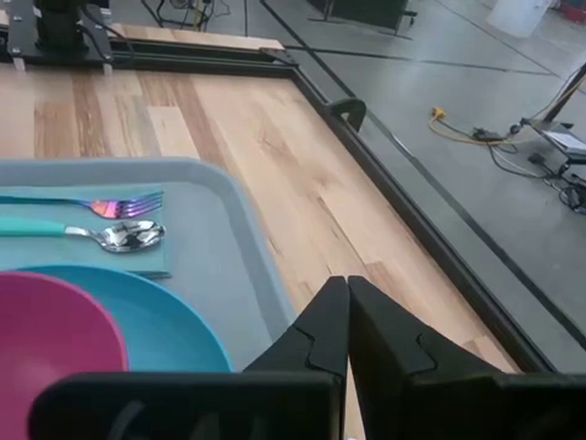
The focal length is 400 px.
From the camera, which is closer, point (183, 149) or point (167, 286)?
point (167, 286)

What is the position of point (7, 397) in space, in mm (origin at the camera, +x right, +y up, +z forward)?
(-178, -111, 252)

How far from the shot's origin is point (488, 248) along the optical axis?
2.057 meters

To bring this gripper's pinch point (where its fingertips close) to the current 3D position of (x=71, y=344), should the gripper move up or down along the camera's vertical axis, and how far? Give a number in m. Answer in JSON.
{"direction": "down", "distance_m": 0.061}

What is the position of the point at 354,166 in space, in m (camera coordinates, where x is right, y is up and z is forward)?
(0.091, 0.078, 0.579)

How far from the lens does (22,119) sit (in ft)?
1.549

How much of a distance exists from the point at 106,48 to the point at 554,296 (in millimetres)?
2142

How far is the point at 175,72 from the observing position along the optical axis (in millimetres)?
648

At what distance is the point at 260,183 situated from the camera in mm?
497

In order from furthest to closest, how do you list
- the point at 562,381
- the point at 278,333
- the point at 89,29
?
the point at 89,29 → the point at 278,333 → the point at 562,381

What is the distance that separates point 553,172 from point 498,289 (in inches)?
63.26

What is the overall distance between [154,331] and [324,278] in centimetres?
17.4

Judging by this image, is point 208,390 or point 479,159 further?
point 479,159

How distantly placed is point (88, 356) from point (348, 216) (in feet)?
1.059

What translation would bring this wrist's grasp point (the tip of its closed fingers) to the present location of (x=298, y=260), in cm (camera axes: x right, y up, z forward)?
(-0.8, -2.4, 31.1)

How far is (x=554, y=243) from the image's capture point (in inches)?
88.49

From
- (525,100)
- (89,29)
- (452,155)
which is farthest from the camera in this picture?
(525,100)

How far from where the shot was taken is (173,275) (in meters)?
0.366

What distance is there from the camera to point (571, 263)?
214.6cm

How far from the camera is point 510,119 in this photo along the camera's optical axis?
3411 millimetres

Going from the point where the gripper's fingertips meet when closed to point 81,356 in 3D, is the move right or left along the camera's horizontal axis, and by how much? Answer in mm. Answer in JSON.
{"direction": "left", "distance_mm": 151}

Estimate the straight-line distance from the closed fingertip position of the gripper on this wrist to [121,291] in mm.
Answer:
259

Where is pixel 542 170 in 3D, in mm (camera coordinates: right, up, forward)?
(1889, 374, 2915)

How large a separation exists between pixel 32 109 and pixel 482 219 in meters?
2.254

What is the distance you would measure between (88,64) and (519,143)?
335.7cm

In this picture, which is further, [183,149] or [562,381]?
[183,149]

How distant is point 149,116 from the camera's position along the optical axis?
540 mm
